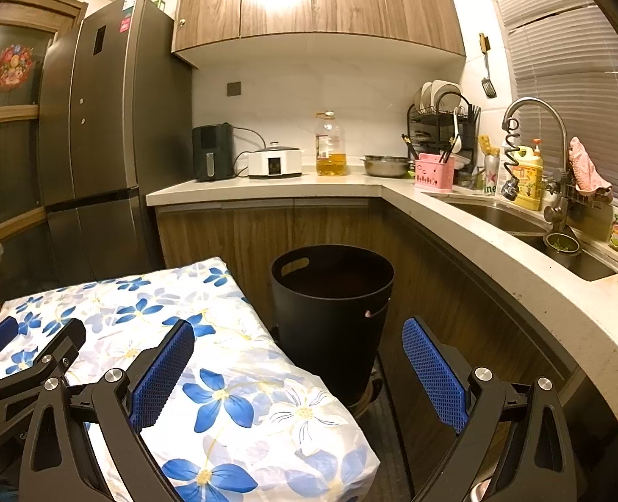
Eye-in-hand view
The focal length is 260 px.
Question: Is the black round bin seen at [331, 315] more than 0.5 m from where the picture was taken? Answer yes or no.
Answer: No.

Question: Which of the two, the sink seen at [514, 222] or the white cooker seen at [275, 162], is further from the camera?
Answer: Probably the white cooker.

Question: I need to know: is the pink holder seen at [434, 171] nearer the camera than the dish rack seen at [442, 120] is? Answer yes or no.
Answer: Yes.

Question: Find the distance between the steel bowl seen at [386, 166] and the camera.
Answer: It's 123.3 cm away.

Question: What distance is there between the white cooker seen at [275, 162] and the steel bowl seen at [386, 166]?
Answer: My estimate is 56.3 cm.

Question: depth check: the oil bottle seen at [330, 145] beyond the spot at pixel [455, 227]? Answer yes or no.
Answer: Yes.

